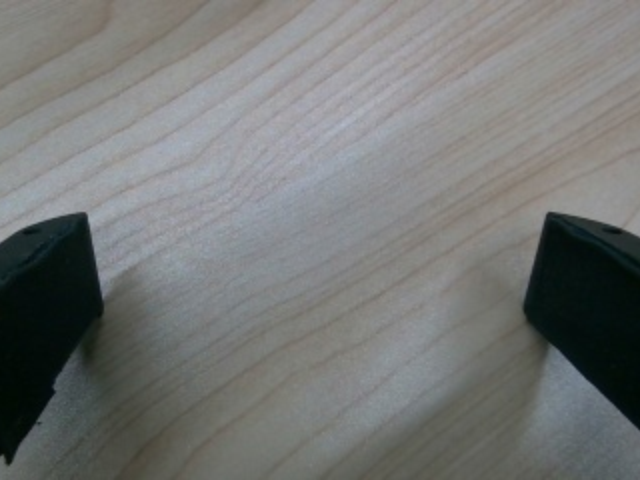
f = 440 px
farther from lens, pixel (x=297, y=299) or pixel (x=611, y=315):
pixel (x=297, y=299)
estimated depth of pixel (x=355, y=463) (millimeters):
84
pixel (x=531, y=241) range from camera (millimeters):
106
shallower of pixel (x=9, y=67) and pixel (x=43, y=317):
pixel (x=43, y=317)
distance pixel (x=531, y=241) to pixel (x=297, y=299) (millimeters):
57
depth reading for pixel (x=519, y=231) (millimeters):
106
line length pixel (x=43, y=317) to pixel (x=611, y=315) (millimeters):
88
